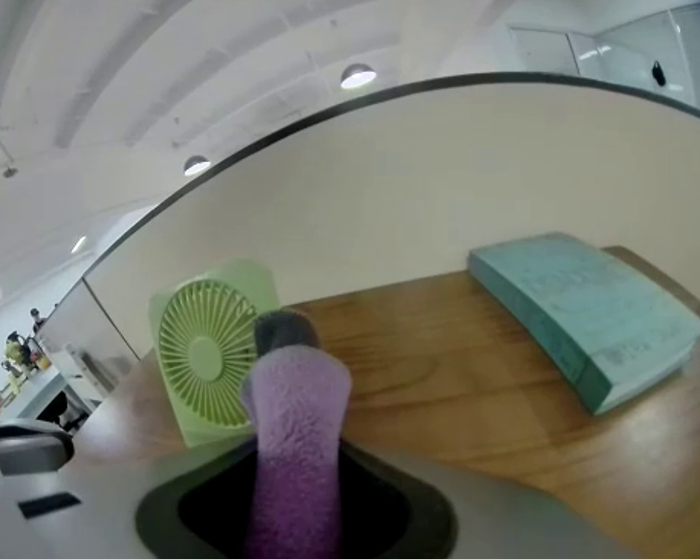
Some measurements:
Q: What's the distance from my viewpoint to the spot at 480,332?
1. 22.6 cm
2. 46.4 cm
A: 1
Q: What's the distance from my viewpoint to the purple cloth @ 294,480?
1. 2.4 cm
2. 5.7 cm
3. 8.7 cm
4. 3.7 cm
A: 2
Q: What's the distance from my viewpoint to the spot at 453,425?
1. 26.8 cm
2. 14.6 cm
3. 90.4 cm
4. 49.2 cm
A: 2
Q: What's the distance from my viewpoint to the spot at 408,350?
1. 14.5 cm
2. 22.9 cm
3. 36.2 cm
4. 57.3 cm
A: 2
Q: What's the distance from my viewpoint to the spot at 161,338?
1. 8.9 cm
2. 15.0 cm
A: 2
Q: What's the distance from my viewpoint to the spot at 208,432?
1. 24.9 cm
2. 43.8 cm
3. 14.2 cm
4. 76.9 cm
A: 3
